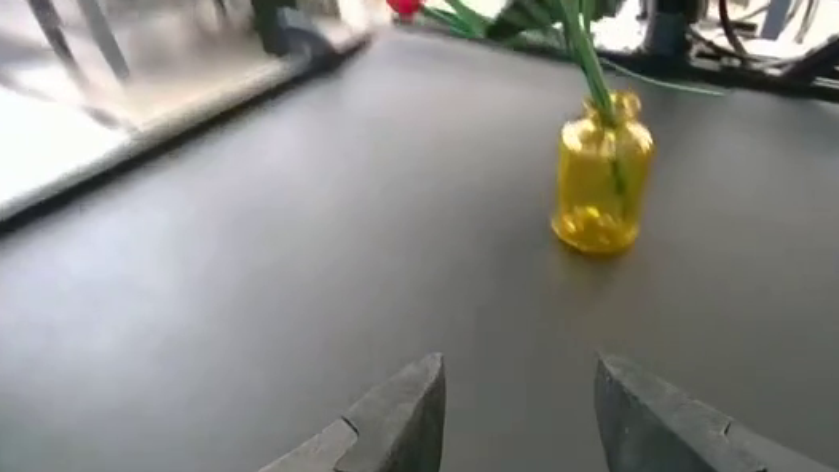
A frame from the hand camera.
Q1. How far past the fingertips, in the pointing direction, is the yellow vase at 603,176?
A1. 9.2 in.

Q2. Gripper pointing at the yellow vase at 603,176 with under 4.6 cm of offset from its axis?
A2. No.

